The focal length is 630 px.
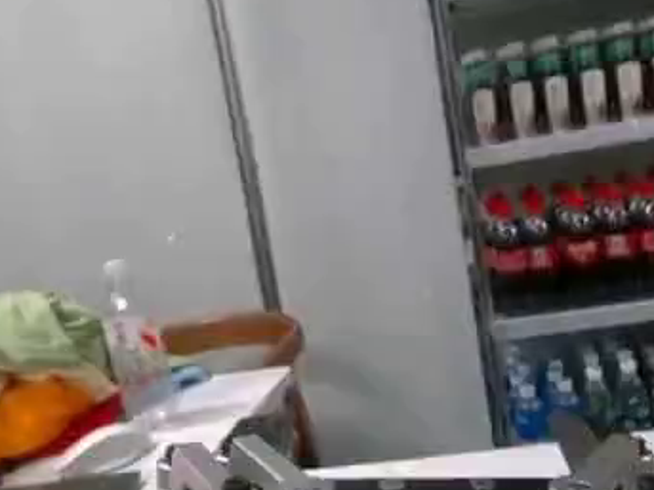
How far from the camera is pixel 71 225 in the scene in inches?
82.65

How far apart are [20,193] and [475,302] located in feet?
5.228

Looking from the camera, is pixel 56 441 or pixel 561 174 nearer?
pixel 56 441

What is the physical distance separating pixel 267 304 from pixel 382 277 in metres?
0.369

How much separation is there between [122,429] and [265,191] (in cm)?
124.6

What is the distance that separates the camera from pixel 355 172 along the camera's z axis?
1868 mm

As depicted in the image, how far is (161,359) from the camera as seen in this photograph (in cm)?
86.0

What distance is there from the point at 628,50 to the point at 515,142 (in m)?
0.284

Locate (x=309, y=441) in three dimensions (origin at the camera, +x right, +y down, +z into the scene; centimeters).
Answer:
(-3.9, 47.7, 152.2)

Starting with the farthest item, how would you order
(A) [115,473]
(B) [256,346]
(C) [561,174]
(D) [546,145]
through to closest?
(B) [256,346] > (C) [561,174] > (D) [546,145] > (A) [115,473]

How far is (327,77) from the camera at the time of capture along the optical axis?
72.99 inches

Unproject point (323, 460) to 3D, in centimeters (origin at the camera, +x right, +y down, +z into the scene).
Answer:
(-0.9, 69.6, 201.6)

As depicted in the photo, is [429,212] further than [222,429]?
Yes

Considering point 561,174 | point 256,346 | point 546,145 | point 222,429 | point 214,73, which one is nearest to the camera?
point 222,429

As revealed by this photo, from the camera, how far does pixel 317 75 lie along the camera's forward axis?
1860 mm

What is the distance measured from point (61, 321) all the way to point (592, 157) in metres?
1.216

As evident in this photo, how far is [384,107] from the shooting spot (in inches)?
71.72

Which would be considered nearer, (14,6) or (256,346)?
(256,346)

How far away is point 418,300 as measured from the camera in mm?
1863

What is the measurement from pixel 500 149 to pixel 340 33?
79.9 cm

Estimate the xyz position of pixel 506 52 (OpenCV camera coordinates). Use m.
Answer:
(0.361, -0.385, 1.244)

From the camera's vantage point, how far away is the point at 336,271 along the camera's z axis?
75.75 inches

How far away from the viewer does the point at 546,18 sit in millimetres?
1447
